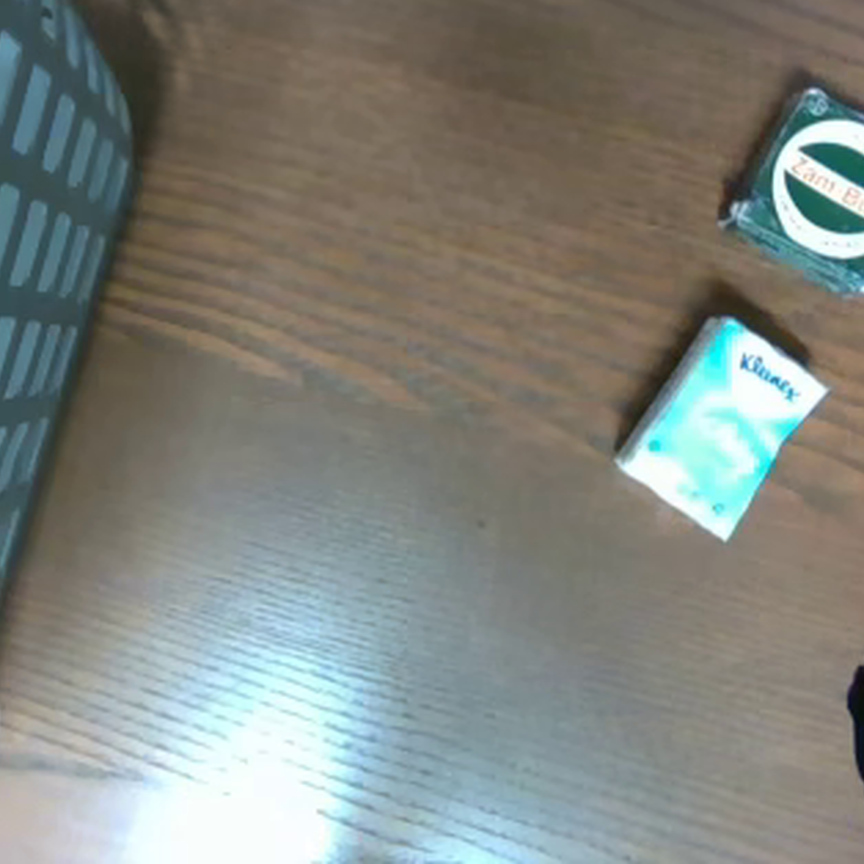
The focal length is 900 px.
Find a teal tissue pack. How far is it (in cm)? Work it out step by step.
Position in the image: (741, 397)
Opposite edges: (670, 501), (773, 348)
Apparent size = sqrt((773 - 670)^2 + (501 - 348)^2) = 184 px
Physical size ≈ 7.2 cm
Depth = focal length * physical size / apparent size = 900 * 7.2 / 184 = 35.2 cm
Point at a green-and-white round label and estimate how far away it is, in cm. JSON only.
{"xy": [843, 174], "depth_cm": 35.7}
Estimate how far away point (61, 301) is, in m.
0.33
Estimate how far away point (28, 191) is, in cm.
27.2
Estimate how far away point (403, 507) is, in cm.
38.0
